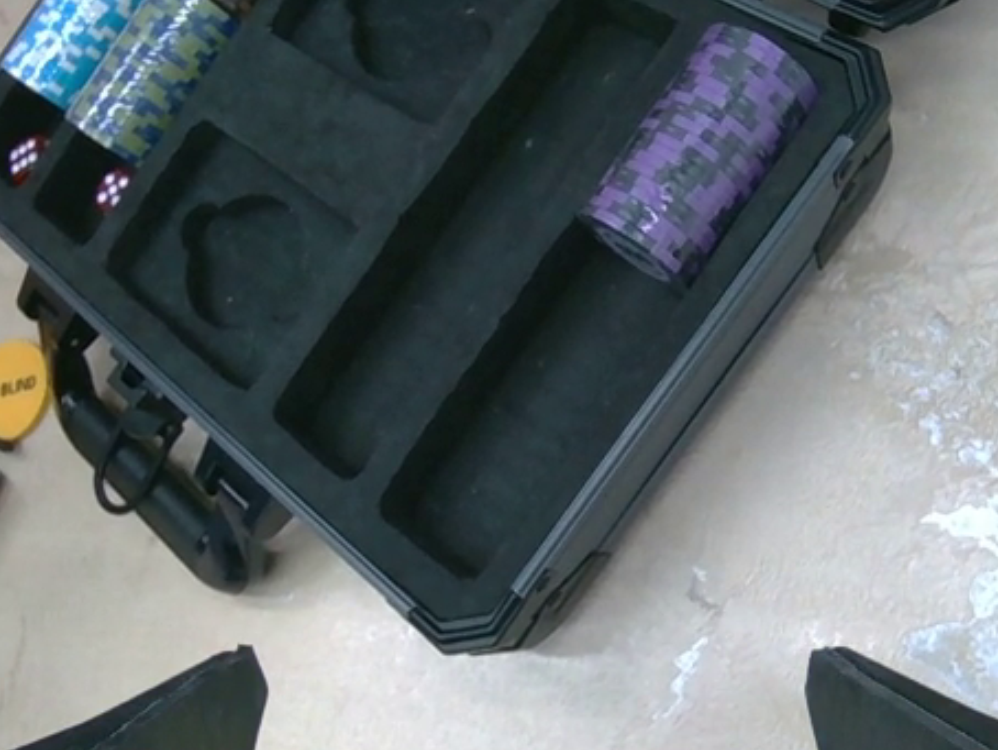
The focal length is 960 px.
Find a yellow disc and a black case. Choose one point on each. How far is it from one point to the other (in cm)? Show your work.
Yellow disc: pixel (9, 390), depth ≈ 42.6 cm
Black case: pixel (355, 298), depth ≈ 31.1 cm
Gap in the image plane ≈ 18.1 cm
Depth gap = 42.6 - 31.1 = 11.5 cm
Distance = sqrt(gap in the image plane^2 + depth gap^2) = sqrt(18.1^2 + 11.5^2) = 21.4 cm
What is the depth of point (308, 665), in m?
0.347
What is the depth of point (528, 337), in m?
0.301
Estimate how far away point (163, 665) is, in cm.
36.9
